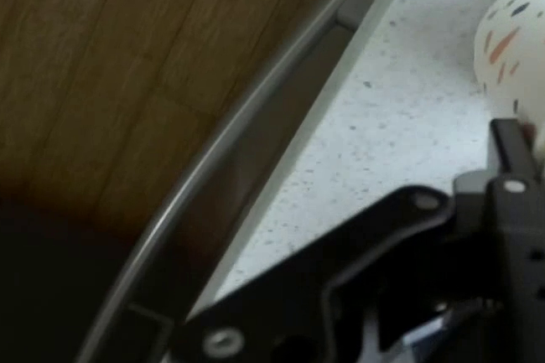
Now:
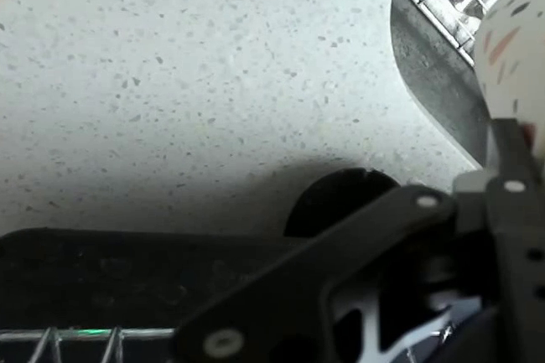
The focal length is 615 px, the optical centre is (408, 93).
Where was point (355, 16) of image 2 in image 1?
out of view
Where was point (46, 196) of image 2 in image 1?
hidden
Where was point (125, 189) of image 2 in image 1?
hidden
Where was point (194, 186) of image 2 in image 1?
out of view
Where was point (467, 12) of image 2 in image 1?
out of view
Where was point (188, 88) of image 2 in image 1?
out of view
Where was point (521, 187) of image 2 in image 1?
on the gripper
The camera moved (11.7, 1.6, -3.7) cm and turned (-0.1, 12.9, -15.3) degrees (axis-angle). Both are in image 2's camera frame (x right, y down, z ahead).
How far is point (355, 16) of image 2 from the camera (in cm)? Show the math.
Same point in image 1: out of view, so can't triangulate
Estimated depth: about 31.7 cm
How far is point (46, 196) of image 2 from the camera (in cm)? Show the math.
Same point in image 1: hidden, so can't triangulate
Estimated depth: about 33.2 cm
